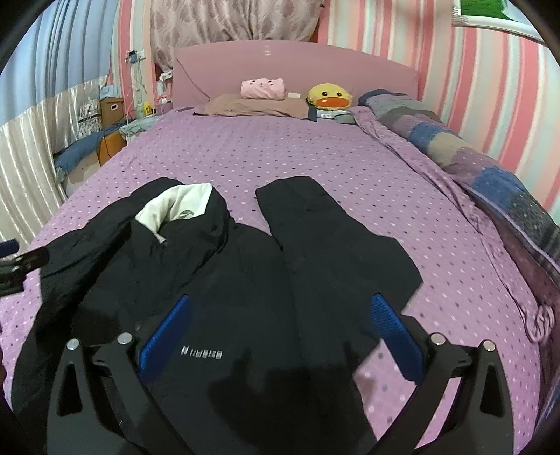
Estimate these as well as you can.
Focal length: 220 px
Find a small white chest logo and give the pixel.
column 201, row 352
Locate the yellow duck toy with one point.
column 329, row 96
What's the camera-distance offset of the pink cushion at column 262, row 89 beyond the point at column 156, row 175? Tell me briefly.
It's 62.0 cm farther away.
